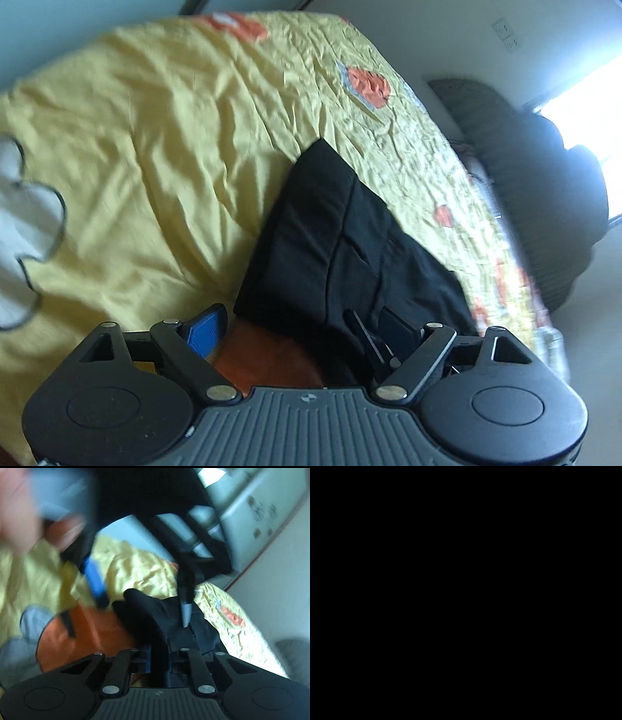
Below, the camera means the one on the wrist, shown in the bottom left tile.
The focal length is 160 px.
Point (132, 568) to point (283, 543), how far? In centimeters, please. The distance separating point (132, 568) and point (283, 543) is roughly 164.5 cm.
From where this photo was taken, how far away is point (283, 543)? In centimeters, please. The camera sees point (283, 543) at a depth of 117.1 cm.
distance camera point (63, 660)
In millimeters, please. In this image, the depth of point (63, 660) is roughly 103 mm.
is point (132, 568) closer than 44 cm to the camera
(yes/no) Yes.
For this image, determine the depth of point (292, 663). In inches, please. Point (292, 663) sits 35.9 in from the camera.
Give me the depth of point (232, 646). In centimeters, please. The distance from the camera to point (232, 646) is 32.3 cm.
